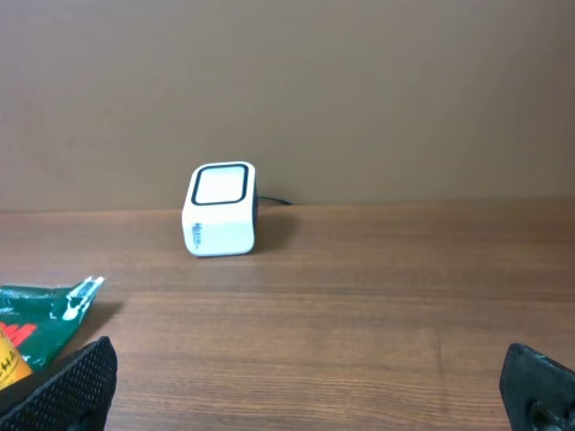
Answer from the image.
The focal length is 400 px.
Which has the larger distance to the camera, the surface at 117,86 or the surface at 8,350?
The surface at 117,86 is deeper.
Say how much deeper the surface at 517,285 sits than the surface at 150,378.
Roughly 2.4 inches farther from the camera.
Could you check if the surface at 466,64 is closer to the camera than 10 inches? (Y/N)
N
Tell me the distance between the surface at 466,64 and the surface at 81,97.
approx 22.2 inches
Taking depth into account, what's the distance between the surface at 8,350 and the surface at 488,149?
About 23.1 inches apart.
